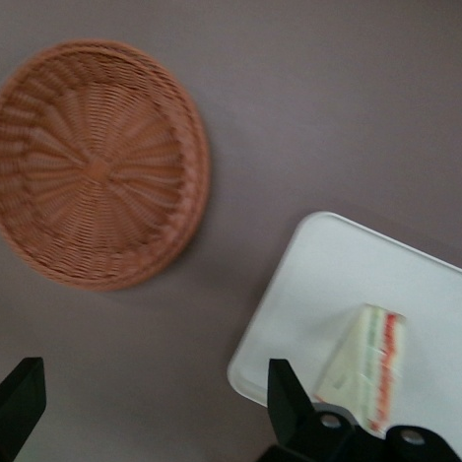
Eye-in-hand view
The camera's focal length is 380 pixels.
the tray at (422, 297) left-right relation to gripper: right
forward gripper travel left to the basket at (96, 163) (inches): 13.6
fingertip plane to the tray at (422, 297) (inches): 11.3
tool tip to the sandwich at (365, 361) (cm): 35.0
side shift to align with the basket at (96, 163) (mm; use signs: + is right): -103
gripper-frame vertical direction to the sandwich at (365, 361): down
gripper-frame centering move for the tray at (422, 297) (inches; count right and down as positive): [11.7, 2.5]
